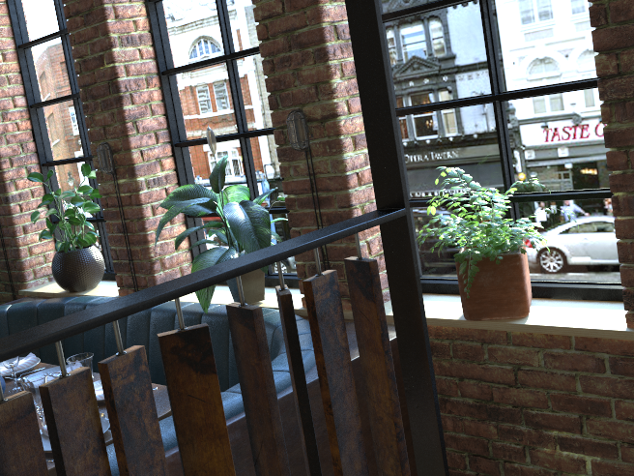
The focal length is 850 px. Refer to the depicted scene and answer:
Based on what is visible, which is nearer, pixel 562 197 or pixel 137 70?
pixel 562 197

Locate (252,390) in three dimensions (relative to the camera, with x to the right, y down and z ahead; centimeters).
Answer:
(-8, 19, 105)

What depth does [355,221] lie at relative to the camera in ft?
3.95

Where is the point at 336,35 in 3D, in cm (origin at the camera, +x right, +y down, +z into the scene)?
(7, -71, 301)

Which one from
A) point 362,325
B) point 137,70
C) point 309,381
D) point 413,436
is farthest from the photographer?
point 137,70

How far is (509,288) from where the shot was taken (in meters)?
2.74

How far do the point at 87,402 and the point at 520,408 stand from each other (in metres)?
2.17

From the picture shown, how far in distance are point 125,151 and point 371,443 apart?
6.05 ft

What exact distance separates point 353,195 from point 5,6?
107 inches

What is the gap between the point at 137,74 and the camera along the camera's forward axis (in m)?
3.84

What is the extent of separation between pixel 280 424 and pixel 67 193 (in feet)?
11.5

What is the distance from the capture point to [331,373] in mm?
1147

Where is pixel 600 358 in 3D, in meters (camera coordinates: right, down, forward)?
(0.81, 0.35, 2.59)

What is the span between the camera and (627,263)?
2477mm

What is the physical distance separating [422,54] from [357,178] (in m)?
0.49

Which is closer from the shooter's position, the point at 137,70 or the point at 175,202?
the point at 175,202

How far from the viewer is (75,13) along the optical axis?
3.83 m

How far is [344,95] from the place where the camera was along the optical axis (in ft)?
9.95

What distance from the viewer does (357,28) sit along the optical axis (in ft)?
4.03

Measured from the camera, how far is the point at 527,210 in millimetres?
2955

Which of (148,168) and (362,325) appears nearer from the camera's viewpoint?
(362,325)

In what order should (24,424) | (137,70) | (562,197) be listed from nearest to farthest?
(24,424)
(562,197)
(137,70)

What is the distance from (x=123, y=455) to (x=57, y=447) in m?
0.08
